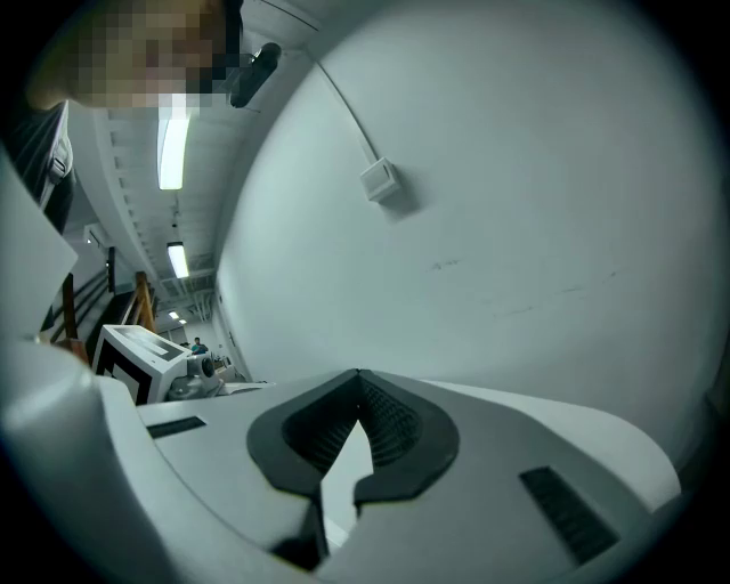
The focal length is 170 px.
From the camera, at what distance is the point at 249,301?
1420mm

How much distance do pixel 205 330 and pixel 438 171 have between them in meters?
5.92

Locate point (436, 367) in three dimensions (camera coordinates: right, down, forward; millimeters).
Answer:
(213, 234, 459)

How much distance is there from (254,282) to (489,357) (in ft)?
4.79

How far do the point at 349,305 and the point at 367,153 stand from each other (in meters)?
0.51

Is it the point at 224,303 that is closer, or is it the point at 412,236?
the point at 412,236

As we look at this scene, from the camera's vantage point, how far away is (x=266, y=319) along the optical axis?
120.7 centimetres

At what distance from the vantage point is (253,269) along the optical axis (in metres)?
1.17

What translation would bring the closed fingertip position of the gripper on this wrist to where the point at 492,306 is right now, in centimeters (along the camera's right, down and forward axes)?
(30.6, -1.2, 24.0)

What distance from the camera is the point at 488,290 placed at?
1.134 feet

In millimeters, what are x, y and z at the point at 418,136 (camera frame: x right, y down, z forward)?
(142, -400, 354)

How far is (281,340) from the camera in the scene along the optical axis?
3.628ft

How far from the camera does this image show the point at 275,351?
4.078 feet

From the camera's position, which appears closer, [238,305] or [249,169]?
[249,169]

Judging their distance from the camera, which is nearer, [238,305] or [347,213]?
[347,213]

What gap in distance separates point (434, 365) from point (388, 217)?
0.45 m

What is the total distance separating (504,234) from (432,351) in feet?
1.16

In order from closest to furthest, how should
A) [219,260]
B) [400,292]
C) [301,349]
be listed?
[400,292], [301,349], [219,260]

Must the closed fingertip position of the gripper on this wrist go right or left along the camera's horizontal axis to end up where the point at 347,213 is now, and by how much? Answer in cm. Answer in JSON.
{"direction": "left", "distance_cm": 4.8}

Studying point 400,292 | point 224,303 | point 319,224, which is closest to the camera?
point 400,292

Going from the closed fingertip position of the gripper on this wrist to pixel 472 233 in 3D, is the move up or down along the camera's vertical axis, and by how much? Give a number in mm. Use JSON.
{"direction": "up", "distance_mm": 179}

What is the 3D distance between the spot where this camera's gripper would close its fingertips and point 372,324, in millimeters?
476

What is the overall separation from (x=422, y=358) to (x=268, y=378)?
183.1cm

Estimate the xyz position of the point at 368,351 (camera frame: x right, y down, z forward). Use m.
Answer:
(0.019, 0.233, 0.611)

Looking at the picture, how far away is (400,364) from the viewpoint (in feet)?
1.76

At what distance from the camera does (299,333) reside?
907mm

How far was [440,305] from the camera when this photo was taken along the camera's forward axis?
1.391 ft
